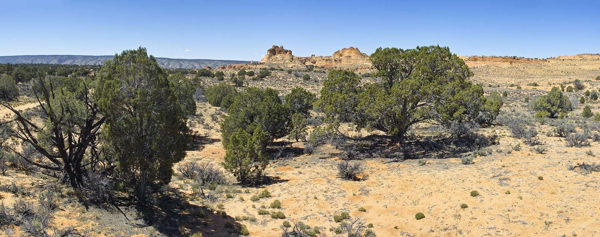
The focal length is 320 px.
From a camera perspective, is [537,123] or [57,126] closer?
[57,126]

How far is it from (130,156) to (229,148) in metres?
6.57

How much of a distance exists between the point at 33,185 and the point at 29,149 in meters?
5.40

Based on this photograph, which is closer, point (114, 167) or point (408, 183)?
point (114, 167)

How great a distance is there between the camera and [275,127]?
23281 mm

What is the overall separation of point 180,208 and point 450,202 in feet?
36.2

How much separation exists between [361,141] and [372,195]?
11.7 meters

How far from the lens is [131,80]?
34.0ft

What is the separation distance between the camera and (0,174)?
12195 mm

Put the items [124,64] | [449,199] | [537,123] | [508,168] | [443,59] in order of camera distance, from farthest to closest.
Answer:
[537,123] → [443,59] → [508,168] → [449,199] → [124,64]

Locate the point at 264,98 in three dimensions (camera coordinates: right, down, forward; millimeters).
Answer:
(-2676, -1504, 23797)

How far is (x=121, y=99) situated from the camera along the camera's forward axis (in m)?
10.1

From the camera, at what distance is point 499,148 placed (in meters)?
20.2

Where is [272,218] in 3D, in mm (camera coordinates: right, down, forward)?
(-1120, 4014, 12750)

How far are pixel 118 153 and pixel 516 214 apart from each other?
13785 mm

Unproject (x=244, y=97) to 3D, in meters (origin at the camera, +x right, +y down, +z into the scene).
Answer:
(-4.12, -1.54, 23.61)

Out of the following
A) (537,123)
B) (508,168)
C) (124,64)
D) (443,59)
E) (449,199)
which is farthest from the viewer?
(537,123)

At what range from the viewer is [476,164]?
1733 centimetres

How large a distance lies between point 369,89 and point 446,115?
4981 millimetres

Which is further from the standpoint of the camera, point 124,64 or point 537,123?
point 537,123

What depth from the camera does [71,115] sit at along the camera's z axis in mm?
10875

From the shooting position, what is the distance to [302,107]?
34.9 m

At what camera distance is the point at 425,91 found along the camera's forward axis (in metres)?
19.4
